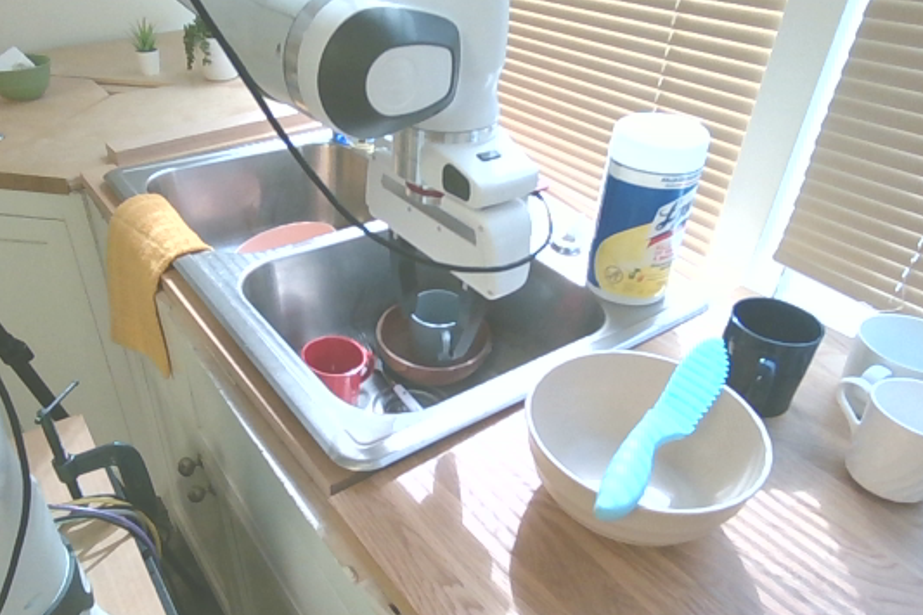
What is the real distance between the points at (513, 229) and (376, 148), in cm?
17.6
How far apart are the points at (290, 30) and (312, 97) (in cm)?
5.0
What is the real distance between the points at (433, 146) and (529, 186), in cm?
8.0
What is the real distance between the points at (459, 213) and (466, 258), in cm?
3.8
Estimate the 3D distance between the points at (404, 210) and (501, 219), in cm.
12.8
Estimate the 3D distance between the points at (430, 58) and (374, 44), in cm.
4.3
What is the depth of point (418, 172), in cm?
54.6
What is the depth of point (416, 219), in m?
0.613
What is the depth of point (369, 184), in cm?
66.3
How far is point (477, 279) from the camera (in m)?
0.564
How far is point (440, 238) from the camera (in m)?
0.590
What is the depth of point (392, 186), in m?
0.634
